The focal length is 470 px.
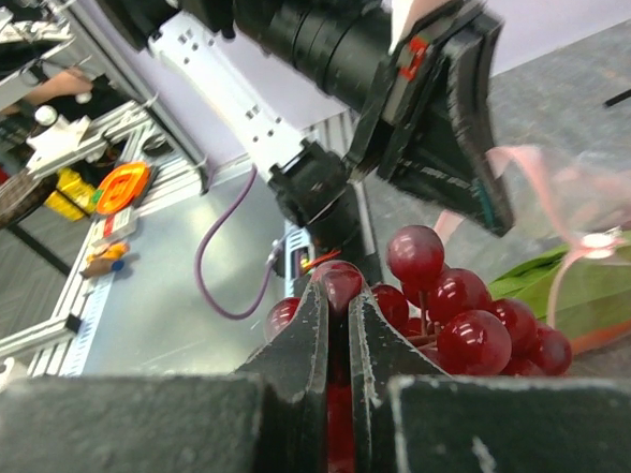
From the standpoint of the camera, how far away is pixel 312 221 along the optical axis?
1.838 ft

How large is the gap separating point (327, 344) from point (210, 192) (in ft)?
2.65

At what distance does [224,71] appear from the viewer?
1.683 ft

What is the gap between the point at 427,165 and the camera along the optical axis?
26.9cm

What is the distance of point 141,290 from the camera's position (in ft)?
2.51

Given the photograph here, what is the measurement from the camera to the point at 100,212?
0.96 metres

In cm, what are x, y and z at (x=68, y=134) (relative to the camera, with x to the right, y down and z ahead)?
(-69.4, -28.7, 135.1)

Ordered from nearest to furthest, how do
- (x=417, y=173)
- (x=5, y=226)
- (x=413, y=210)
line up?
1. (x=417, y=173)
2. (x=413, y=210)
3. (x=5, y=226)

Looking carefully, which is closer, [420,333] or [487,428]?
[487,428]

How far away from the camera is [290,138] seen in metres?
0.53

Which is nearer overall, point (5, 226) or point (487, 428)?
point (487, 428)

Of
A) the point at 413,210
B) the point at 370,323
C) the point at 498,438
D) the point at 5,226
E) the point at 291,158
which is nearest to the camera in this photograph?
the point at 498,438

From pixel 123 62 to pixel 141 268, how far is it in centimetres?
33.2

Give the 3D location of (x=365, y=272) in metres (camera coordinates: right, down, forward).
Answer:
(0.062, 0.045, 0.571)

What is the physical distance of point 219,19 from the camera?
0.29 metres

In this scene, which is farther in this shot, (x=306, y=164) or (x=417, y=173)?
(x=306, y=164)

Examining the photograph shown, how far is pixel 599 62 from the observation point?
2.058ft

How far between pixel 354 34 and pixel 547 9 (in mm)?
653

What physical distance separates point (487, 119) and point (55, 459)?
0.26m

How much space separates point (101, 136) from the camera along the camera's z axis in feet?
4.24

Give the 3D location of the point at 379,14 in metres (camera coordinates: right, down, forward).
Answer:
(0.035, -0.120, 0.248)

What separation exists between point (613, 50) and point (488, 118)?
0.54 meters

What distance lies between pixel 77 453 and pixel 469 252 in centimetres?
52.7
